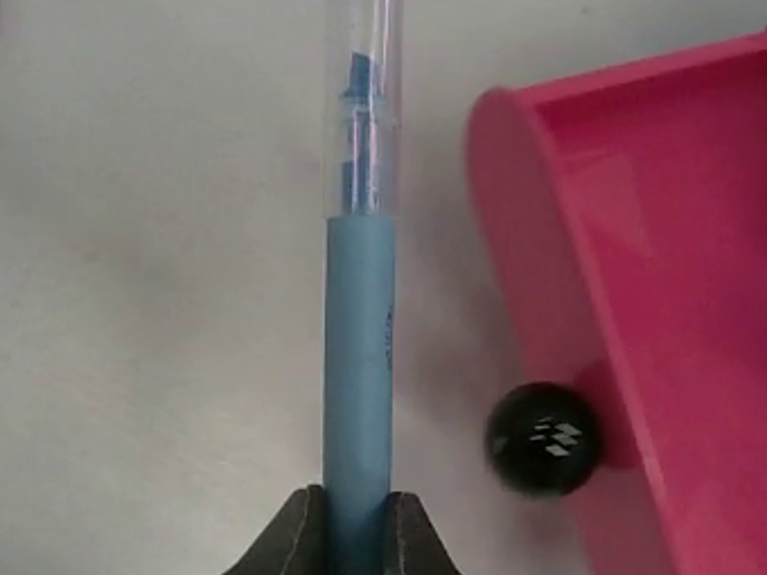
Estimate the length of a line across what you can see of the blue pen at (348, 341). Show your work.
Actual span ≈ 1.1 cm
Opposite edges: (325, 341), (391, 341)
Apparent span = 391 − 325 = 66 px
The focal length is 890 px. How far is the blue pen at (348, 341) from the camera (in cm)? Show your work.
Depth = focal length × actual span ÷ apparent span = 890 × 1.1 ÷ 66 = 14.8 cm
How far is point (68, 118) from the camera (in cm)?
26.3
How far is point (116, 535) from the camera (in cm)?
26.0
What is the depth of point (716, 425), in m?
0.263
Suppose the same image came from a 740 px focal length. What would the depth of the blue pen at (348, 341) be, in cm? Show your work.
Depth = focal length × actual span ÷ apparent span = 740 × 1.1 ÷ 66 = 12.3 cm
